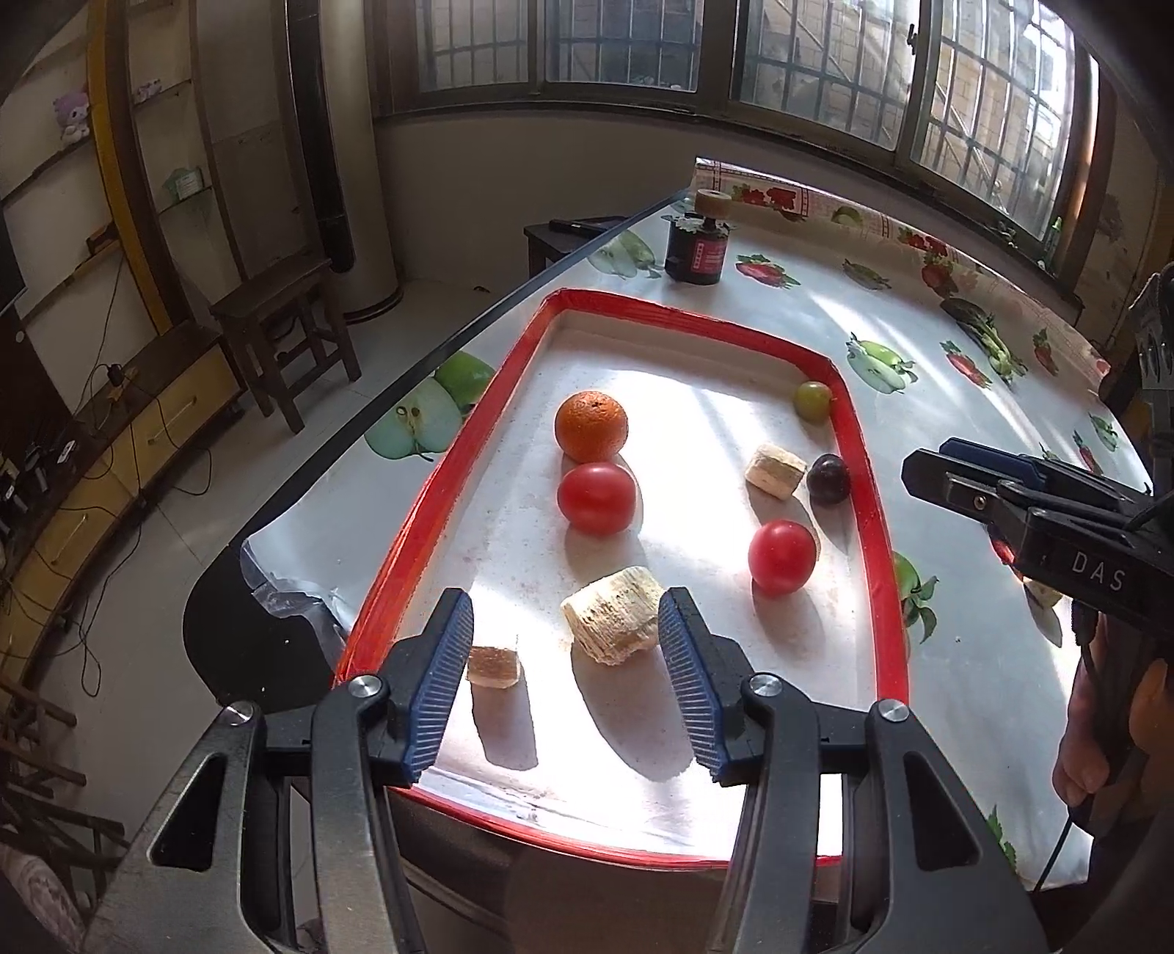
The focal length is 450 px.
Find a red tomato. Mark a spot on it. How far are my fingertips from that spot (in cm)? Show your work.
Where the fingertips would meet: pixel (563, 599), depth ≈ 13.1 cm
Red tomato: pixel (596, 494), depth ≈ 18.5 cm
Ahead = object depth − fingertip depth = 18.5 − 13.1 = 5.4 cm
Right of the fingertips ≈ 1.4 cm
Down from the fingertips ≈ -2.9 cm
Straight-line distance = √(ahead² + right² + down²) = √(5.4² + 1.4² + (-2.9)²) = 6.3 cm
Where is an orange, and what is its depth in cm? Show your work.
Location: (588, 422)
Opposite edges: (554, 429), (628, 422)
Apparent size = √((628 − 554)² + (429 − 422)²) = 74 px
True size ≈ 3.5 cm
Depth = focal length × true size ÷ apparent size = 450 × 3.5 ÷ 74 = 21.3 cm
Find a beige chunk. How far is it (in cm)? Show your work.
Location: (609, 614)
Opposite edges: (601, 579), (637, 651)
Apparent size = √((637 − 601)² + (651 − 579)²) = 80 px
True size ≈ 2.7 cm
Depth = focal length × true size ÷ apparent size = 450 × 2.7 ÷ 80 = 15.2 cm
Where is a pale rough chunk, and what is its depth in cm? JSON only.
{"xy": [495, 667], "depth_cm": 14.0}
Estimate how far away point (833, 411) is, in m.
0.257
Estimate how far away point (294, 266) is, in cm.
116.1
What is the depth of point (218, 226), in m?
1.135
